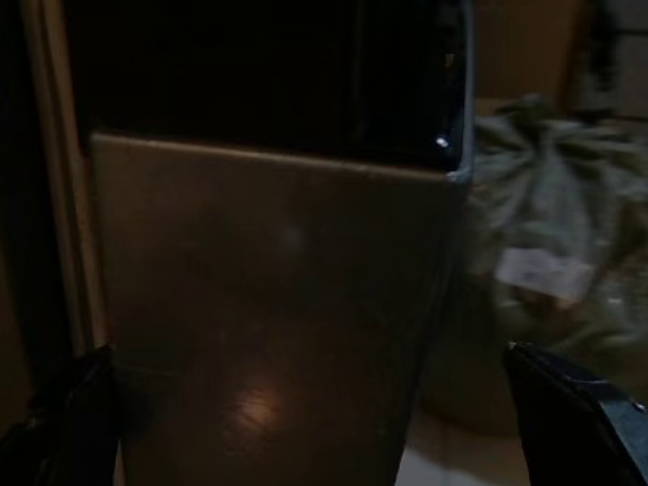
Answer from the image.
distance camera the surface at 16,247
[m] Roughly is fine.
0.10

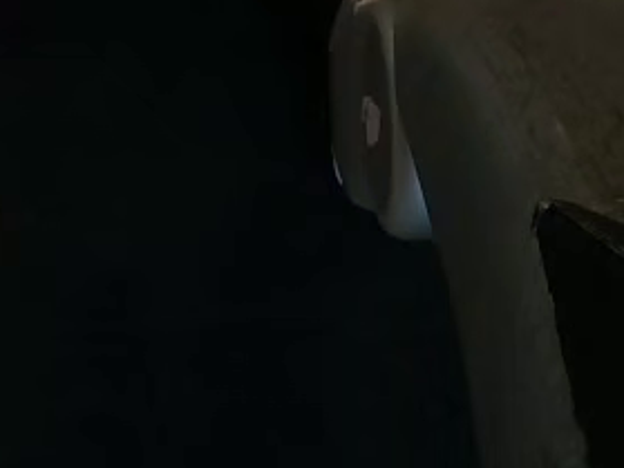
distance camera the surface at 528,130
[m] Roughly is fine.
0.16

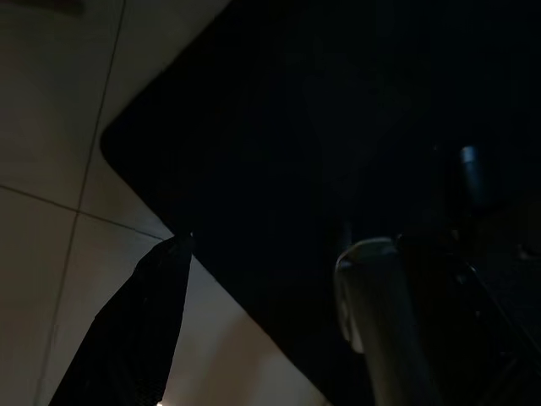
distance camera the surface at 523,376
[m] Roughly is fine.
0.06

